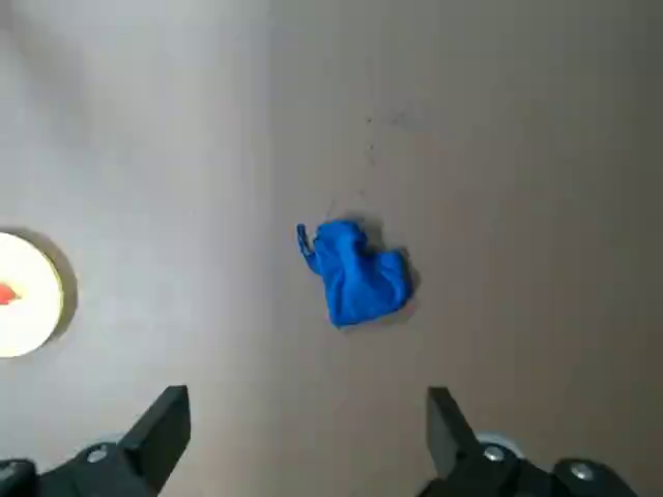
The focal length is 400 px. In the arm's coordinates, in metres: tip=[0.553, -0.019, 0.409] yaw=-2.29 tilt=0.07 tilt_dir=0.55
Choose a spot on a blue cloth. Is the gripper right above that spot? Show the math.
Blue cloth: pixel (367, 285)
Spot straight below the gripper: (346, 264)
Gap right in the image ≈ 0.026 m
Gap up in the image ≈ -0.029 m
Image right, in the arm's axes = (cos(yaw), sin(yaw)) = (cos(-2.29), sin(-2.29)) = (-0.659, -0.752)
Image up, in the arm's axes = (-sin(yaw), cos(yaw)) = (0.752, -0.659)
Move = gap right × image right + gap up × image up = 0.026 × (-0.659, -0.752) + (-0.029) × (0.752, -0.659) = (-0.039, 0.000) m
Target = tip + move = (0.553, -0.019) + (-0.039, 0.000) = (0.514, -0.019) m
Length of the move = √((-0.039)² + 0.000²) = 0.039 m
Lined up (within 0.02 m)? 0.039 ≥ 0.02, so no
